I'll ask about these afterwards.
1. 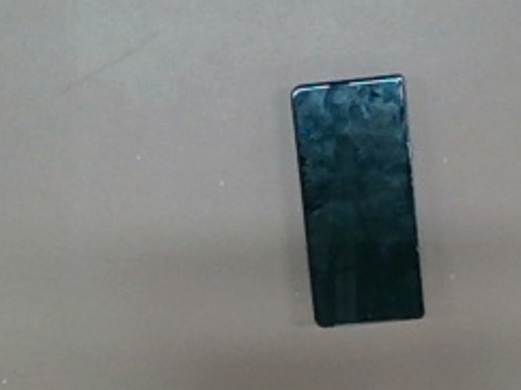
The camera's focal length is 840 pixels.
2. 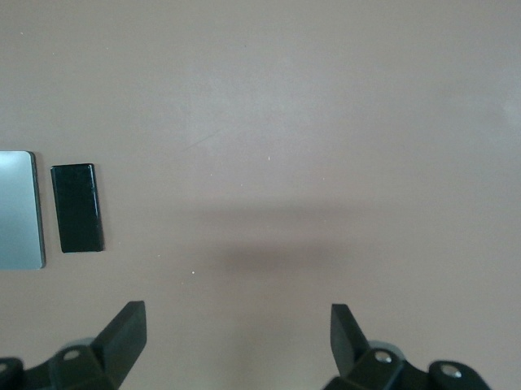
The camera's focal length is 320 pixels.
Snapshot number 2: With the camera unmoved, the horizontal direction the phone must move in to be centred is right.
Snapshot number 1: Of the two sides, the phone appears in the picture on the right.
